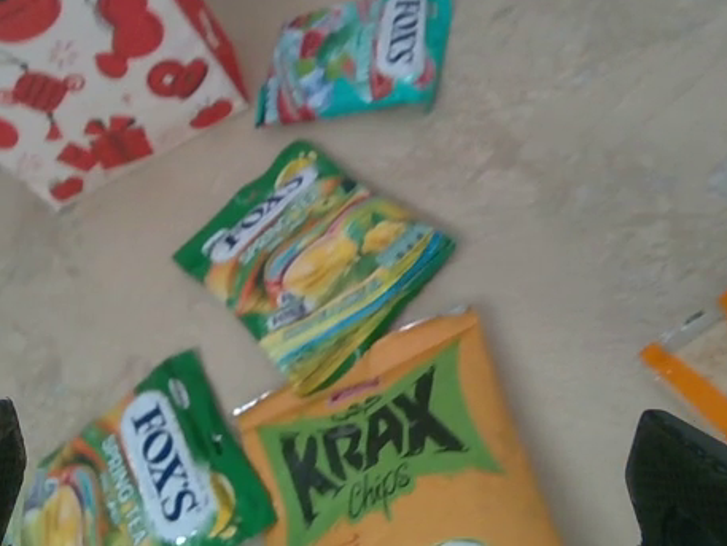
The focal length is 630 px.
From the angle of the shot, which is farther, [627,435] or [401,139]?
[401,139]

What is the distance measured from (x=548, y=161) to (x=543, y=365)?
0.452ft

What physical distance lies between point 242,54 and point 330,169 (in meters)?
0.209

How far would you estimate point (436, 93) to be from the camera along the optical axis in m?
0.473

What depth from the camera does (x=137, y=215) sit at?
0.523 meters

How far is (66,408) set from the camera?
45.0cm

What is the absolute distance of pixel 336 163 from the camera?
47.3 cm

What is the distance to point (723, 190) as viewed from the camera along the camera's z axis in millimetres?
364

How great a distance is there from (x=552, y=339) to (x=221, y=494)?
20.3 cm

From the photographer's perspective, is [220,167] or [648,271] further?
[220,167]

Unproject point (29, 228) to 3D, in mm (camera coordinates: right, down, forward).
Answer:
(-315, -41, 566)

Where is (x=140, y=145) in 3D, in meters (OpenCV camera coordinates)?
(-0.194, -0.110, 0.526)

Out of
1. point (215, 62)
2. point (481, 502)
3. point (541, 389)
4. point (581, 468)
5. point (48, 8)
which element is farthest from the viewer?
point (215, 62)

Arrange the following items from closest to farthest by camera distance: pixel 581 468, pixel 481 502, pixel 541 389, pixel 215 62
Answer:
pixel 481 502 < pixel 581 468 < pixel 541 389 < pixel 215 62

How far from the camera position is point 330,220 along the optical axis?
416mm

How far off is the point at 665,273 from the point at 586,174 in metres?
0.080

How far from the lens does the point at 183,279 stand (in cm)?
47.1

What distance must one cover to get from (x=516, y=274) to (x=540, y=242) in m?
0.025

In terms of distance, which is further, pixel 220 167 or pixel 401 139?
pixel 220 167

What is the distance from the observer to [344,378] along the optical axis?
1.236ft

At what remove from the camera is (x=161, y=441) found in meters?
0.378

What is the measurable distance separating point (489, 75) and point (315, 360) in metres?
0.250

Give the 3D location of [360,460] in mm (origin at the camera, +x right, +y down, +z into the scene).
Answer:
(-2, 96, 330)
